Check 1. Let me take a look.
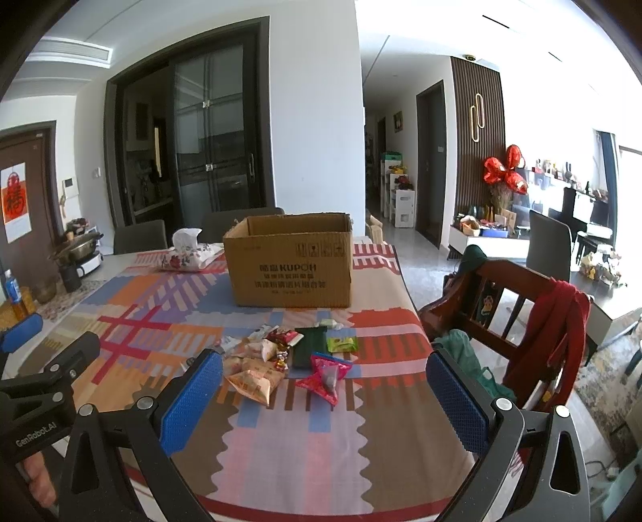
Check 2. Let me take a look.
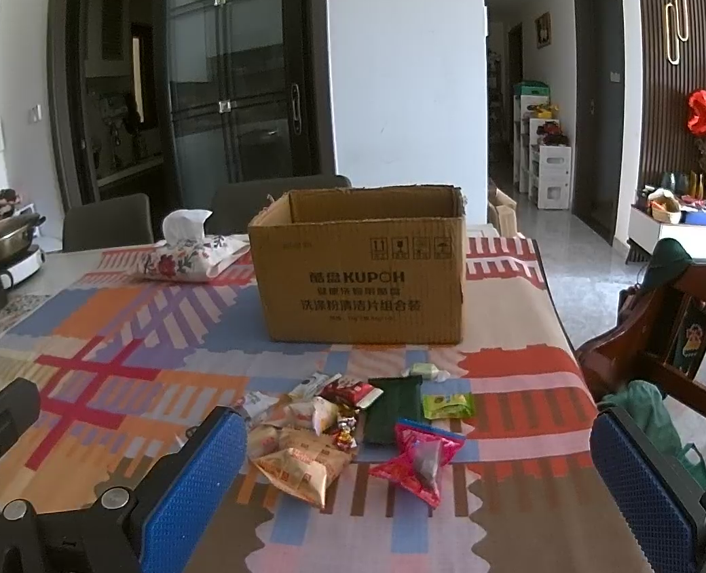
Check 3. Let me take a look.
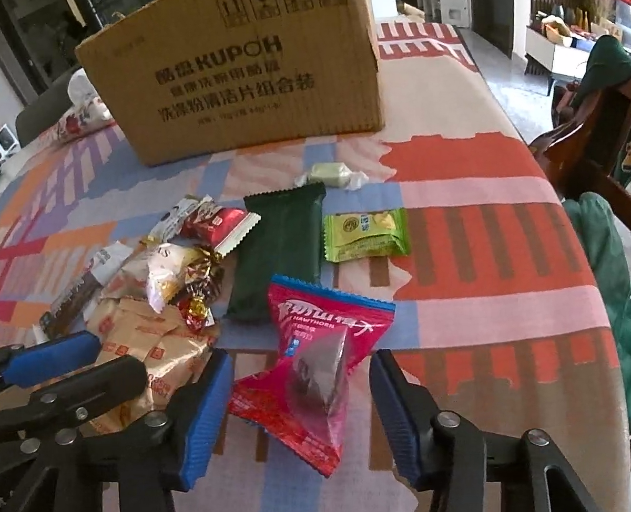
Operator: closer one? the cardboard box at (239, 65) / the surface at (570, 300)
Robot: The surface at (570, 300)
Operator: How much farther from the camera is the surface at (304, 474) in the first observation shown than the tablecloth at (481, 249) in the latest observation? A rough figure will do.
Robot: 0.03 m
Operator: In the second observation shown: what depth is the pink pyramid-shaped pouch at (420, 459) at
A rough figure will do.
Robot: 0.28 m
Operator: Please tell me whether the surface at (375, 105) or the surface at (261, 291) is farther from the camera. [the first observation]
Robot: The surface at (375, 105)
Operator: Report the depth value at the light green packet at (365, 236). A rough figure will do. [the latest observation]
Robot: 0.17 m
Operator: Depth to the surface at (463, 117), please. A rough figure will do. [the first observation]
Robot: 1.84 m
